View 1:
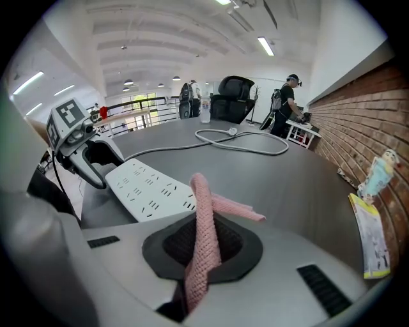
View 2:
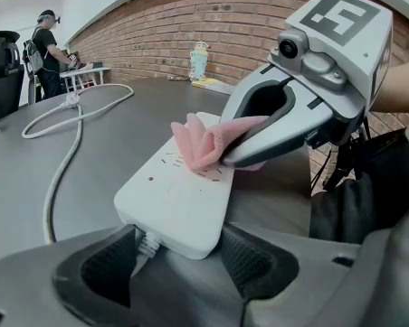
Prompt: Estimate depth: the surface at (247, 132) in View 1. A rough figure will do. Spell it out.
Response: forty-nine centimetres

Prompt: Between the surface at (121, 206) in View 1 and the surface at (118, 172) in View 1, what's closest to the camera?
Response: the surface at (121, 206) in View 1

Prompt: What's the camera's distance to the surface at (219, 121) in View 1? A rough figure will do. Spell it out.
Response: sixty-seven centimetres

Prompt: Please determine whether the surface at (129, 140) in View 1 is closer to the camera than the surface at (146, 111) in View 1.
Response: yes

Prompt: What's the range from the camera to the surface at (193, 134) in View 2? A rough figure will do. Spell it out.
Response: fifteen centimetres

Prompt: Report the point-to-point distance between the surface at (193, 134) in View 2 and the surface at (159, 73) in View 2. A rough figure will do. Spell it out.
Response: one hundred fourteen centimetres

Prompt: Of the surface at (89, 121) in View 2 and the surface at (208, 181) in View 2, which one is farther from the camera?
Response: the surface at (89, 121) in View 2

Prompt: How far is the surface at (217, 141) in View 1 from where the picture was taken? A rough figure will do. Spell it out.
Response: thirty-six centimetres

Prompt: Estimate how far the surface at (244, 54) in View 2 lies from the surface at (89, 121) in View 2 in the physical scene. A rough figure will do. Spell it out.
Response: seventy-eight centimetres

